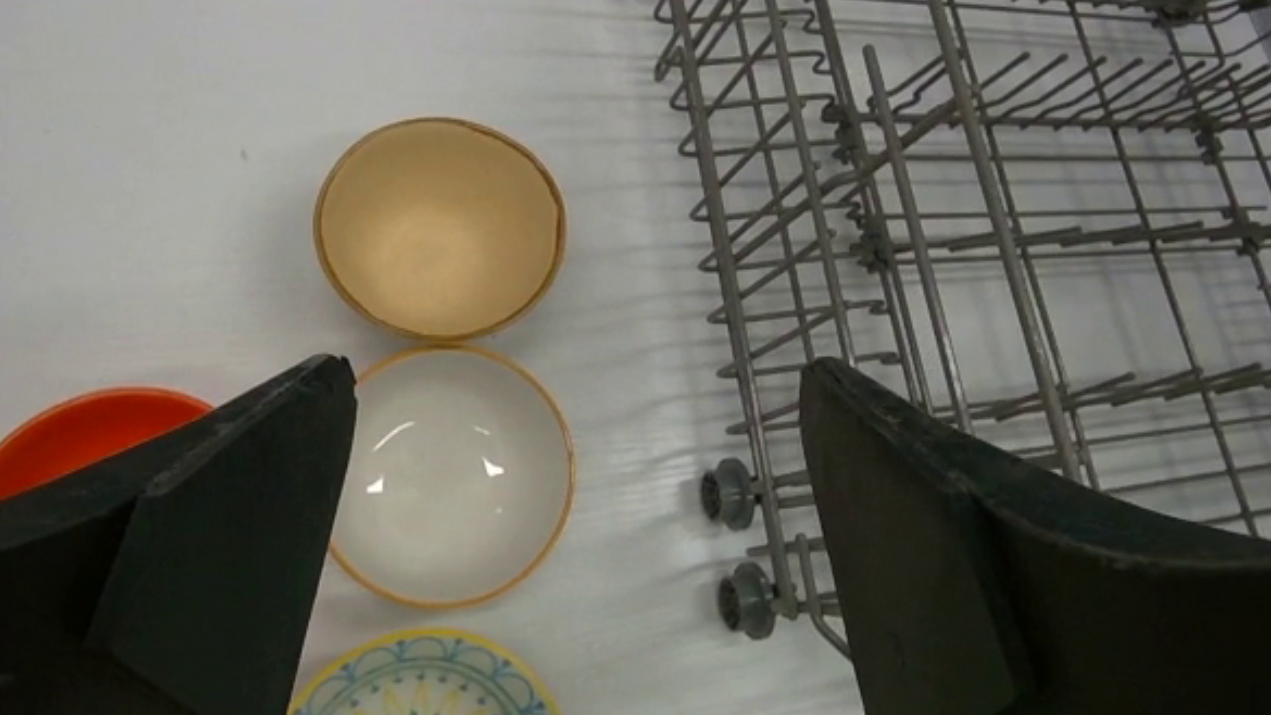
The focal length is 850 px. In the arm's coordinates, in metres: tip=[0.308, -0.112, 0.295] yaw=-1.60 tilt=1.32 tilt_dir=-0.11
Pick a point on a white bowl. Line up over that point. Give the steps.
White bowl: pixel (459, 481)
Spot straight below the gripper: (429, 546)
Gap right in the image ~ 0.012 m
Gap up in the image ~ 0.031 m
Image right, in the arm's axes = (cos(yaw), sin(yaw)) = (cos(-1.60), sin(-1.60)) = (-0.029, -1.000)
Image up, in the arm's axes = (-sin(yaw), cos(yaw)) = (1.000, -0.029)
Move = gap right * image right + gap up * image up = 0.012 * (-0.029, -1.000) + 0.031 * (1.000, -0.029) = (0.031, -0.013) m
New position = tip + move = (0.308, -0.112) + (0.031, -0.013) = (0.339, -0.125) m
Length of the move = sqrt(0.031**2 + (-0.013)**2) = 0.034 m
Already lined up (within 0.02 m)? 0.034 >= 0.02, so no
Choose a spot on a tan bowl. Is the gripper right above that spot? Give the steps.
Tan bowl: pixel (439, 216)
Spot straight below the gripper: (429, 546)
Gap right in the image ~ -0.009 m
Gap up in the image ~ 0.163 m
Image right, in the arm's axes = (cos(yaw), sin(yaw)) = (cos(-1.60), sin(-1.60)) = (-0.029, -1.000)
Image up, in the arm's axes = (-sin(yaw), cos(yaw)) = (1.000, -0.029)
Move = gap right * image right + gap up * image up = -0.009 * (-0.029, -1.000) + 0.163 * (1.000, -0.029) = (0.163, 0.004) m
New position = tip + move = (0.308, -0.112) + (0.163, 0.004) = (0.471, -0.108) m
Length of the move = sqrt(0.163**2 + 0.004**2) = 0.163 m
Lined up (within 0.02 m)? 0.163 >= 0.02, so no
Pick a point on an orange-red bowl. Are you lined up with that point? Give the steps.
Orange-red bowl: pixel (92, 427)
Spot straight below the gripper: (429, 546)
Gap right in the image ~ -0.140 m
Gap up in the image ~ 0.038 m
Image right, in the arm's axes = (cos(yaw), sin(yaw)) = (cos(-1.60), sin(-1.60)) = (-0.029, -1.000)
Image up, in the arm's axes = (-sin(yaw), cos(yaw)) = (1.000, -0.029)
Move = gap right * image right + gap up * image up = -0.140 * (-0.029, -1.000) + 0.038 * (1.000, -0.029) = (0.042, 0.139) m
New position = tip + move = (0.308, -0.112) + (0.042, 0.139) = (0.350, 0.027) m
Length of the move = sqrt(0.042**2 + 0.139**2) = 0.145 m
Lined up (within 0.02 m)? 0.145 >= 0.02, so no
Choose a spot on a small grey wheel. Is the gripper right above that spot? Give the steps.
Small grey wheel: pixel (728, 503)
Spot straight below the gripper: (429, 546)
Gap right in the image ~ 0.140 m
Gap up in the image ~ 0.022 m
Image right, in the arm's axes = (cos(yaw), sin(yaw)) = (cos(-1.60), sin(-1.60)) = (-0.029, -1.000)
Image up, in the arm's axes = (-sin(yaw), cos(yaw)) = (1.000, -0.029)
Move = gap right * image right + gap up * image up = 0.140 * (-0.029, -1.000) + 0.022 * (1.000, -0.029) = (0.018, -0.141) m
New position = tip + move = (0.308, -0.112) + (0.018, -0.141) = (0.326, -0.253) m
Length of the move = sqrt(0.018**2 + (-0.141)**2) = 0.142 m
Lined up (within 0.02 m)? 0.142 >= 0.02, so no
